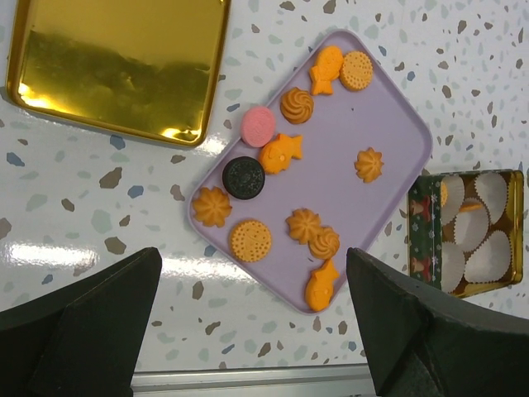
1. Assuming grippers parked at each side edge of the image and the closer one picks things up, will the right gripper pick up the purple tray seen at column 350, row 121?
Yes
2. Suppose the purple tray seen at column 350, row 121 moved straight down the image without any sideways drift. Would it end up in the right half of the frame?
Yes
